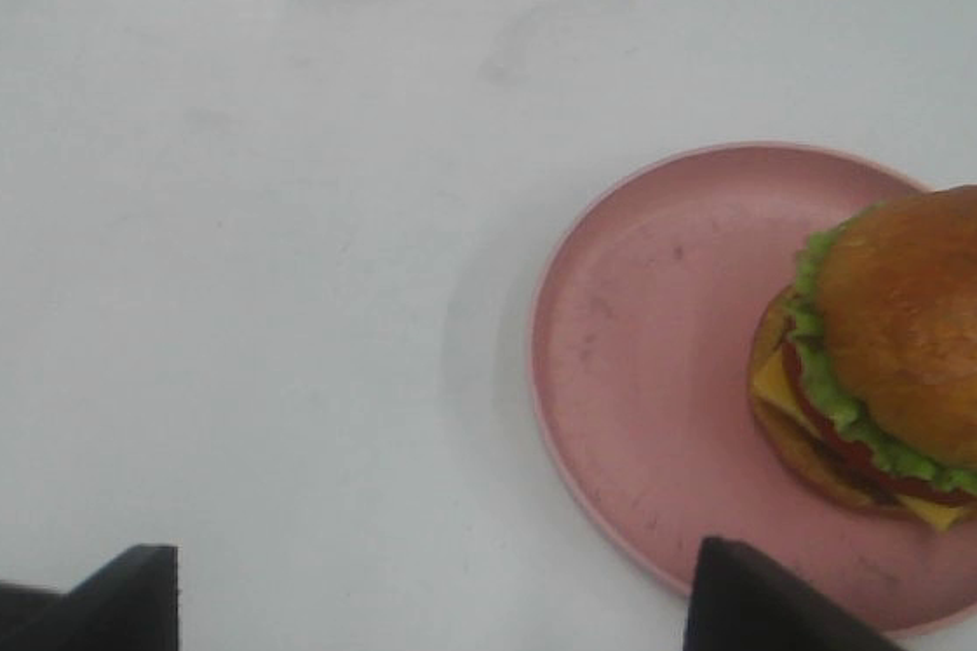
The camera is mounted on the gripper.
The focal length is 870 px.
How far apart sideways are the gripper tips and the pink plate at (662, 378), and in what direction? [cm] Format: JSON Use signs: + is left.
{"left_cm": -9.8}
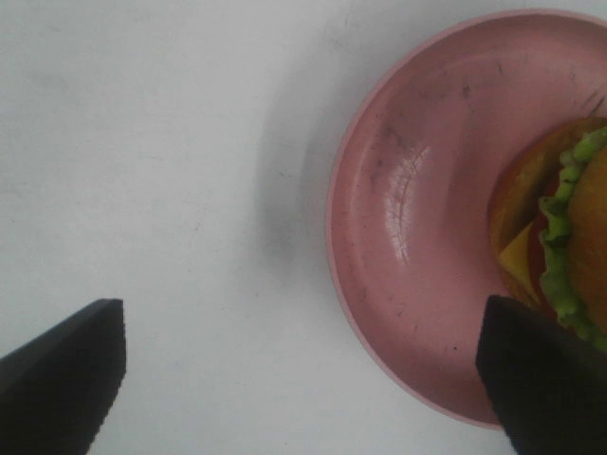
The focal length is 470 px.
How far apart sideways are the gripper tips and the burger at (561, 238), and in what direction? [cm] Format: JSON Positive means left.
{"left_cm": -11.1}
